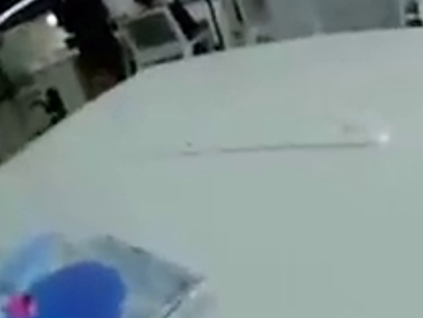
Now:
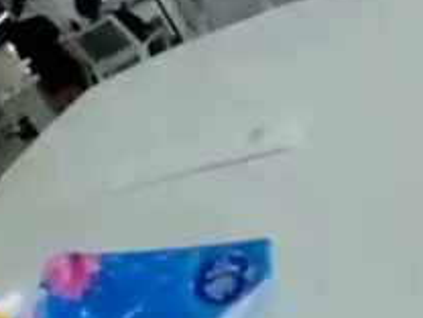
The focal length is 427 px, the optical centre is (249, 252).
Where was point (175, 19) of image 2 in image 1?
[222, 26]
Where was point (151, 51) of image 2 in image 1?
[195, 52]
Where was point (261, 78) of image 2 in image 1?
[339, 88]
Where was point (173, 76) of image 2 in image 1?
[243, 72]
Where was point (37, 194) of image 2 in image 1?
[100, 147]
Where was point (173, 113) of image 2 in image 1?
[251, 101]
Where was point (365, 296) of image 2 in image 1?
out of view
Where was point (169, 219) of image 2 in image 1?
[264, 180]
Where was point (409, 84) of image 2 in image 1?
out of view
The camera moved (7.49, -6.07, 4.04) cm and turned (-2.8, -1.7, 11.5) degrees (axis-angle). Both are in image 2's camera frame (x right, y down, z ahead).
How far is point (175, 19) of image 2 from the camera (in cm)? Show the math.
Same point in image 1: (222, 26)
Lens distortion: too large to triangulate
Depth ≈ 330.0 cm
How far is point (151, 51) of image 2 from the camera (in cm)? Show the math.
Same point in image 1: (195, 52)
Lens distortion: too large to triangulate
Depth ≈ 267.2 cm
